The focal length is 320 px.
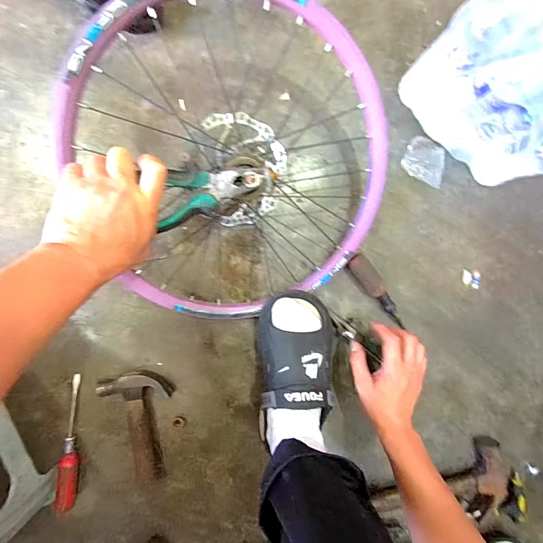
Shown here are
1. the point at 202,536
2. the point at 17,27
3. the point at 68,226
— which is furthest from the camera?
the point at 202,536

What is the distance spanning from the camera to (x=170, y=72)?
1.539ft

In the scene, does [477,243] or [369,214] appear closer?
[369,214]

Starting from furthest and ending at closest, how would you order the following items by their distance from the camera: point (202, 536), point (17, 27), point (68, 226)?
1. point (202, 536)
2. point (17, 27)
3. point (68, 226)

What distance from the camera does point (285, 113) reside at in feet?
1.625

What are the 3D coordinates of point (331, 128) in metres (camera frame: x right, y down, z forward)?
(0.095, -0.225, 0.498)

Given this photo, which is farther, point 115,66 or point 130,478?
point 130,478

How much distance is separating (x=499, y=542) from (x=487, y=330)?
0.388 meters

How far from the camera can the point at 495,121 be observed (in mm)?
451

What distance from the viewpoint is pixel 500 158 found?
1.549ft

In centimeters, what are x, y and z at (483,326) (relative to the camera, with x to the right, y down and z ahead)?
(38.0, 9.9, 56.7)

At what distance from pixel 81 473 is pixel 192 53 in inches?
26.01

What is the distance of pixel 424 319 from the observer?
1.795 ft

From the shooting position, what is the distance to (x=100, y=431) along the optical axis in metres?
0.496

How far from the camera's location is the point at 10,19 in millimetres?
436

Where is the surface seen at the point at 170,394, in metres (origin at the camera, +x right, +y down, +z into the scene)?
(-0.154, 0.188, 0.484)

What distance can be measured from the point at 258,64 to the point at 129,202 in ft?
1.060

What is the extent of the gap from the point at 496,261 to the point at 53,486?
0.804 metres

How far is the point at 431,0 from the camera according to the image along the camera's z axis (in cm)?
50.3

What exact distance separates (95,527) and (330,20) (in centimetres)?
78.9

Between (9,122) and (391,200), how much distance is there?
1.917ft

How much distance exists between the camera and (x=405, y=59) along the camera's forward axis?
0.502 m

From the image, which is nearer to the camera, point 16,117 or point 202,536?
point 16,117
